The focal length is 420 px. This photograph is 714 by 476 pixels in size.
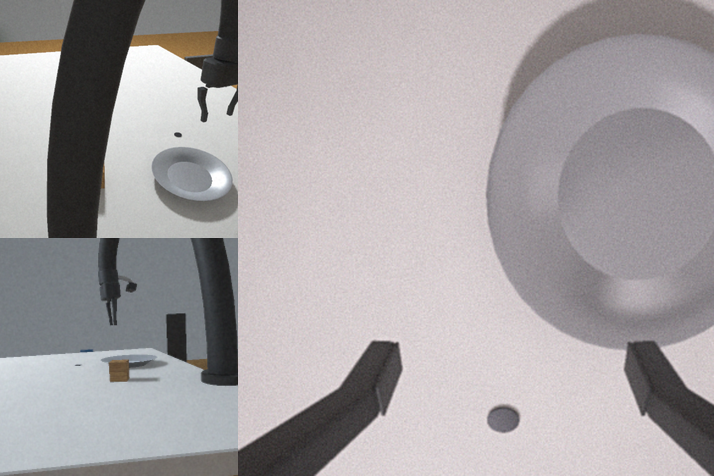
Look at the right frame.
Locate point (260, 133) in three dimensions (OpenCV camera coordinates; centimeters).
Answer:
(-13.8, -6.7, 24.1)

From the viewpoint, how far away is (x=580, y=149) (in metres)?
0.225

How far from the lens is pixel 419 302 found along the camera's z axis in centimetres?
26.1

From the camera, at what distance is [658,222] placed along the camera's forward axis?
232 mm

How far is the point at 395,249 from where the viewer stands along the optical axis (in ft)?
0.831

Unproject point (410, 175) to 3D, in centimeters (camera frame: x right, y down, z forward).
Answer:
(-3.8, -3.6, 24.1)

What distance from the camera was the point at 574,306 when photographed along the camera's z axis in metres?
0.237

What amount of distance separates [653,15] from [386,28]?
15.4cm

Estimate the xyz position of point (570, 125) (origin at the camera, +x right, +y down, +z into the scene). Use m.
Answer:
(0.050, -0.061, 0.219)

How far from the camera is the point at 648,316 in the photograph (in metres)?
0.237

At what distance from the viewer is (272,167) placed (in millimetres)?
246

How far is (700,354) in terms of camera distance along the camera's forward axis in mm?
255

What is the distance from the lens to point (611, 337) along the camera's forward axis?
0.774 ft
